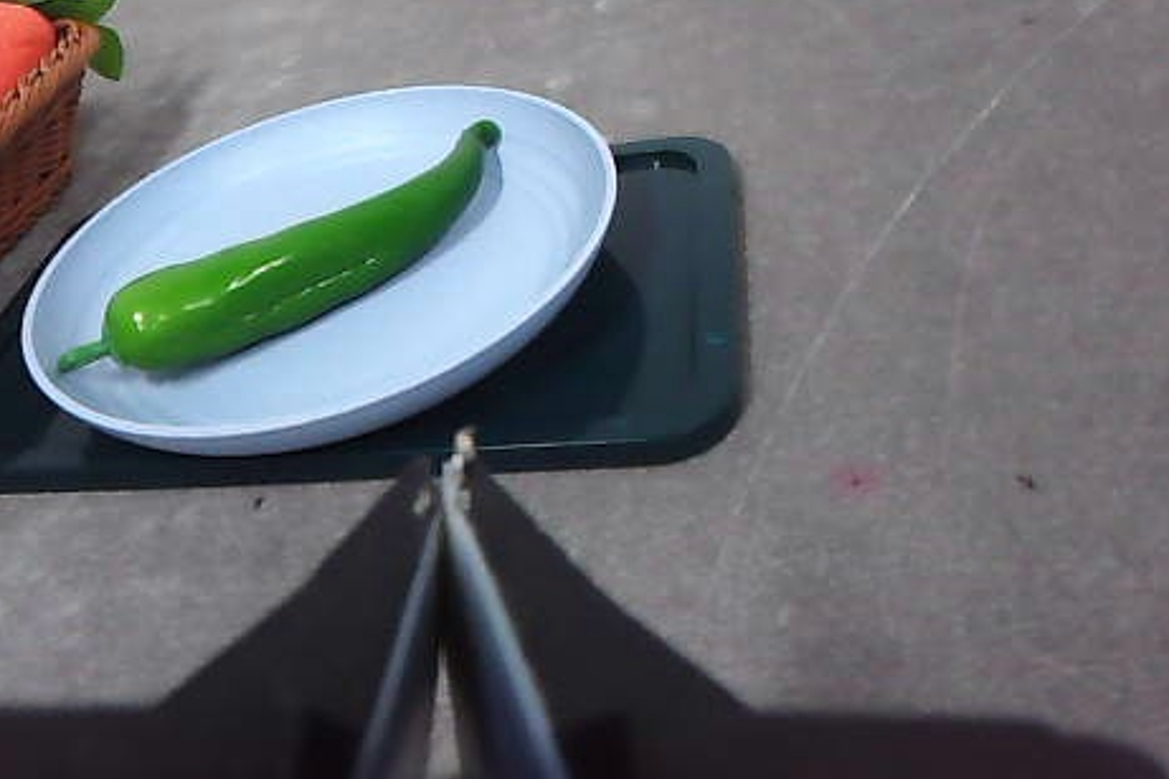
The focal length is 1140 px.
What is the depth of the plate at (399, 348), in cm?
34.8
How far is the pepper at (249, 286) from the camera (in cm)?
37.7
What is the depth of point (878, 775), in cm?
5.4
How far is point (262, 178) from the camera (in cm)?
45.0
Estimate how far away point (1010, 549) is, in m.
0.250
